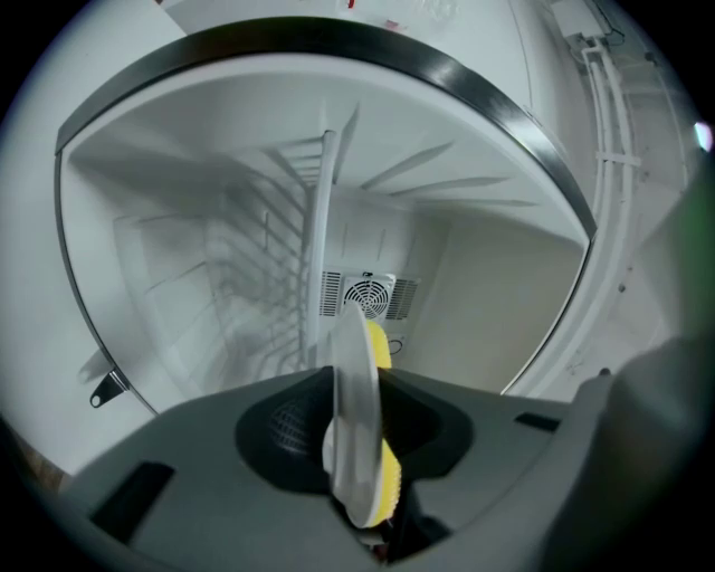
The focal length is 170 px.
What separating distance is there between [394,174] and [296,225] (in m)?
0.17

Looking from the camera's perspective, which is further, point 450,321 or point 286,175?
point 450,321

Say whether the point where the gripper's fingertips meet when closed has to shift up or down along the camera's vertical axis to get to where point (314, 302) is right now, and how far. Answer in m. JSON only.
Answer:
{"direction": "up", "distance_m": 0.044}

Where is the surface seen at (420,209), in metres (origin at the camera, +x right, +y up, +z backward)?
(0.101, 0.122, -0.245)

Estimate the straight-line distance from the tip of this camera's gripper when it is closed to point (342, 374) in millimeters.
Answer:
20

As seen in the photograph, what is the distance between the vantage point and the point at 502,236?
0.17m

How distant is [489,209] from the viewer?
129 millimetres

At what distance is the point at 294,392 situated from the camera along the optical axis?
6.2 cm

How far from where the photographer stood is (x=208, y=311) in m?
0.21

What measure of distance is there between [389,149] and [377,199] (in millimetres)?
168

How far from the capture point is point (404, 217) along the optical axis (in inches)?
10.01

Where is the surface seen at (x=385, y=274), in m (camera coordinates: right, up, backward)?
(0.051, 0.021, -0.294)

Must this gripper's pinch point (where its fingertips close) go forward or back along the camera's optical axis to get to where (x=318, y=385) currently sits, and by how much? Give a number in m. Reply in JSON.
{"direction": "back", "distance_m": 0.029}

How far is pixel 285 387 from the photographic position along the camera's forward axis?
2.47 inches

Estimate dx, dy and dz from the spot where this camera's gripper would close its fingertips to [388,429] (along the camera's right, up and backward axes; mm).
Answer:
(9, -26, 34)

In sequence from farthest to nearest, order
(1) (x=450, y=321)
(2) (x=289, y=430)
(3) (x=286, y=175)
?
1. (1) (x=450, y=321)
2. (3) (x=286, y=175)
3. (2) (x=289, y=430)

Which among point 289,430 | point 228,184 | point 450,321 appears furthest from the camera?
point 450,321

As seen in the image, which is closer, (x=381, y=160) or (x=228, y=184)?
(x=381, y=160)

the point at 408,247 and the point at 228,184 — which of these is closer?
the point at 228,184

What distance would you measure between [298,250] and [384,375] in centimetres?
22.3

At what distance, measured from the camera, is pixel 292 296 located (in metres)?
0.28

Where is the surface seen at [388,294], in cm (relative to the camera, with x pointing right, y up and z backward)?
(5.8, -1.5, -30.8)

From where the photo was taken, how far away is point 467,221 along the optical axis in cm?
22.9

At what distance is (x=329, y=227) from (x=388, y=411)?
23.8 centimetres

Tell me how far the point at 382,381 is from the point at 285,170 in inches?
7.51

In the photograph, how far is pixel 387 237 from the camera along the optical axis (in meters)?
0.27

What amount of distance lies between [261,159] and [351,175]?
0.08 meters
